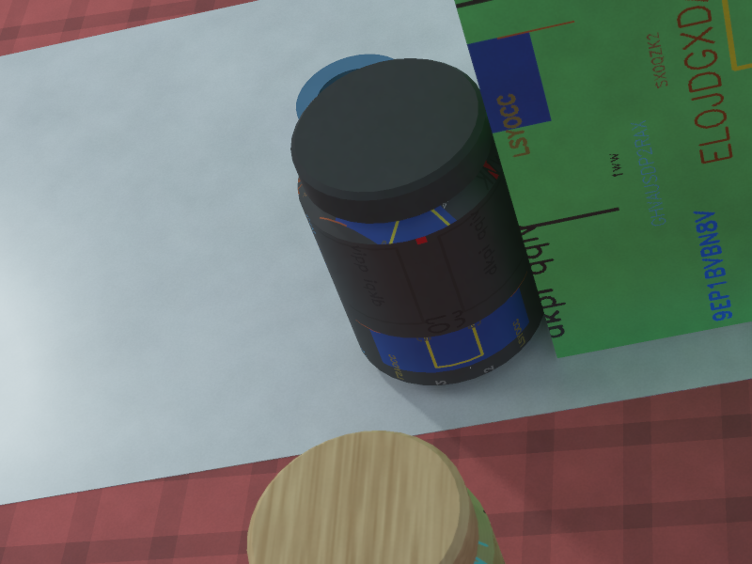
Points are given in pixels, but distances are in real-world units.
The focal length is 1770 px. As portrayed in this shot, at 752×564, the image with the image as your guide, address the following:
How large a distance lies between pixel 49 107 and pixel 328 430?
9.98 inches

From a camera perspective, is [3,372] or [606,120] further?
[3,372]

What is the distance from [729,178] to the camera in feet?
1.88

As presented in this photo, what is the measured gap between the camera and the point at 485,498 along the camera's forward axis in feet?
1.99

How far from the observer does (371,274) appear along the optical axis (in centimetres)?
59.6

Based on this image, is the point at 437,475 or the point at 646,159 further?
the point at 646,159

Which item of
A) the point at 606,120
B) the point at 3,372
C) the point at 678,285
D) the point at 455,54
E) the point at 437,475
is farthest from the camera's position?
the point at 455,54

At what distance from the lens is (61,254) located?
2.439 ft

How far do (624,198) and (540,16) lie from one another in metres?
0.08

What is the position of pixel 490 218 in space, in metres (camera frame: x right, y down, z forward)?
(0.038, -0.021, 0.591)

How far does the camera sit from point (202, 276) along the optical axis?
2.339 feet

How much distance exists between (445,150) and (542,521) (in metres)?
0.13

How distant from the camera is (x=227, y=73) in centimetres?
79.5

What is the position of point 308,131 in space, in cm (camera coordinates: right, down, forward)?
(-2.3, -5.1, 59.8)

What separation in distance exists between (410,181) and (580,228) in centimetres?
6.2

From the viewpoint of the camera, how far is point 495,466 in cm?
61.4

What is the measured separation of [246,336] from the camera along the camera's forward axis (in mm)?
685

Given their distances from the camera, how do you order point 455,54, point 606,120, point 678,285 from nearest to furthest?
1. point 606,120
2. point 678,285
3. point 455,54

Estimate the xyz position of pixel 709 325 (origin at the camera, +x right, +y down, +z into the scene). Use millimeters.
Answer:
(118, 16, 627)

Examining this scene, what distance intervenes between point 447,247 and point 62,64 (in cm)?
31.3

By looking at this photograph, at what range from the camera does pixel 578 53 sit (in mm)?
532

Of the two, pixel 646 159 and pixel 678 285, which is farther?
pixel 678 285

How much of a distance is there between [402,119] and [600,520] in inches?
5.86
